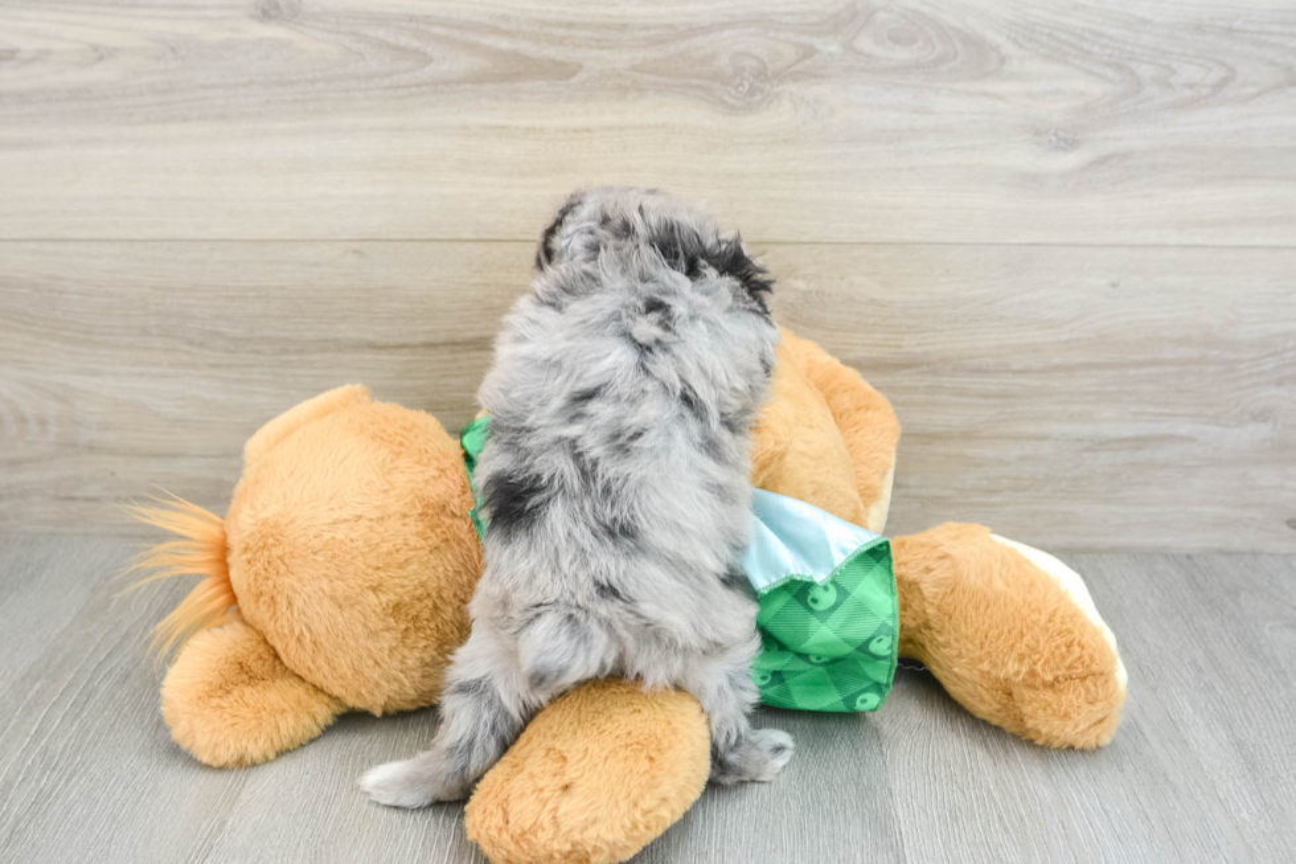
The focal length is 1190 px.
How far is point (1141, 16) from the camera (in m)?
0.692
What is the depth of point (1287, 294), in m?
0.747
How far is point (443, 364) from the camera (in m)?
0.773
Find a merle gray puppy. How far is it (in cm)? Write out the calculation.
Position in the image: (615, 490)
Opposite edges: (462, 797), (673, 199)
Apparent size = √((673 − 462)² + (797 − 199)²) = 634 px
Actual size ≈ 28.9 cm
Distance from the camera = focal length × actual size ÷ apparent size = 1190 × 28.9 ÷ 634 = 54.2 cm
